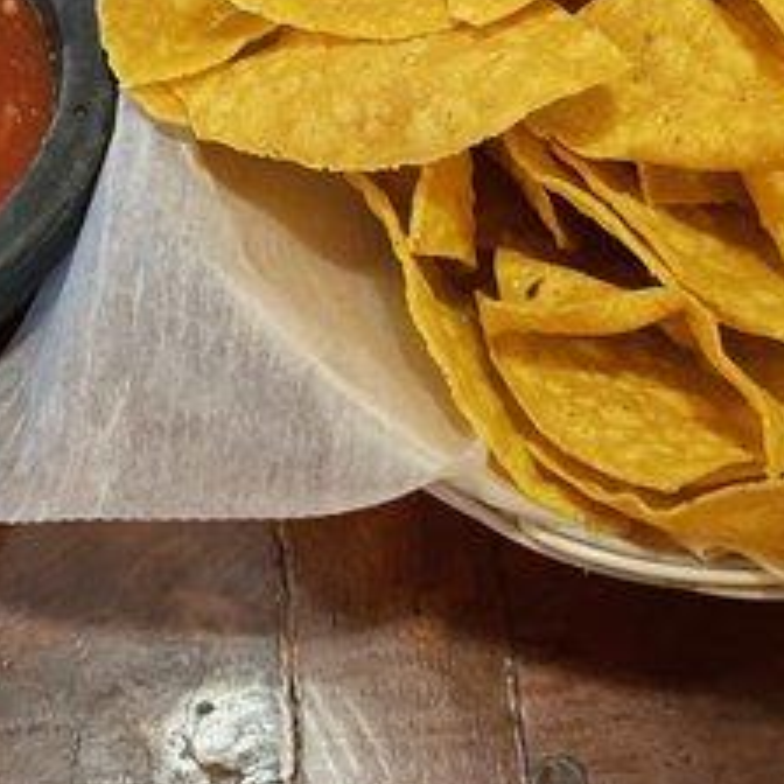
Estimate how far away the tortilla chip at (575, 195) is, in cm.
26.8
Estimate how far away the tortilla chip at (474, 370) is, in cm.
25.7
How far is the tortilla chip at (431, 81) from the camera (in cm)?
25.8
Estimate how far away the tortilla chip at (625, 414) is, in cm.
25.8
